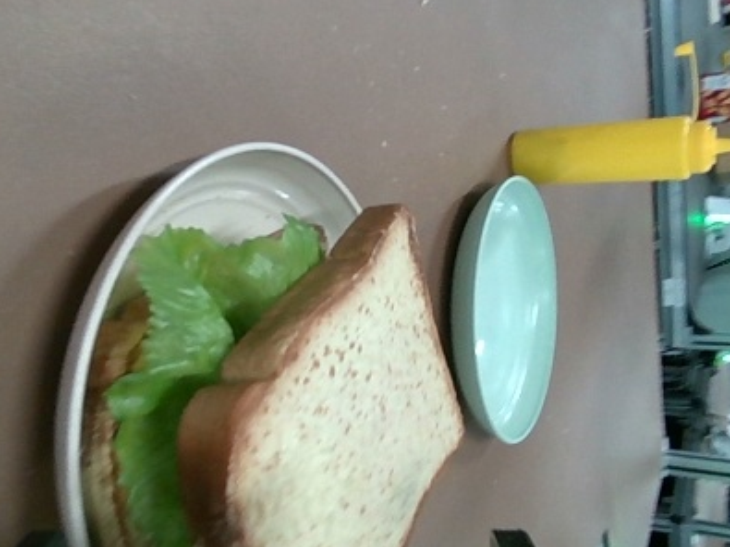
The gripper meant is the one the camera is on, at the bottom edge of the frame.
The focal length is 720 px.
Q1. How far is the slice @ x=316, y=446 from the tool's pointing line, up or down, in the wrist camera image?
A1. up by 0.2cm

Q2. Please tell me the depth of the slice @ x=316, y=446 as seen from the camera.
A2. 22.7cm

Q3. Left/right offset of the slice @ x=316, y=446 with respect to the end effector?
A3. right by 0.7cm

